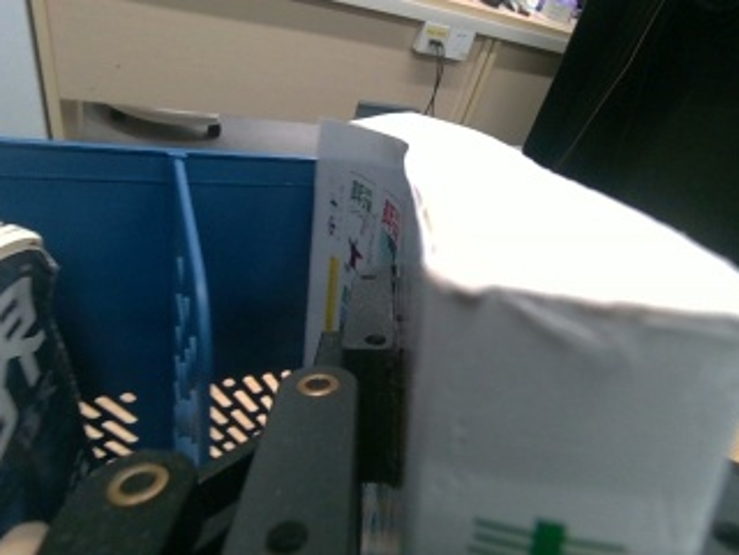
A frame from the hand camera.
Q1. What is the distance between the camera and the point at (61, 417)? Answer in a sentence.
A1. Seen from the camera, the point at (61, 417) lies at a depth of 0.19 m.

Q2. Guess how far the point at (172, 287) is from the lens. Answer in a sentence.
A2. The distance between the lens and the point at (172, 287) is 0.21 m.

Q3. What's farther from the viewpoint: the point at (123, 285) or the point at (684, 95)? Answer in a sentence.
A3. Seen from the camera, of the point at (123, 285) and the point at (684, 95) the further one is the point at (684, 95).

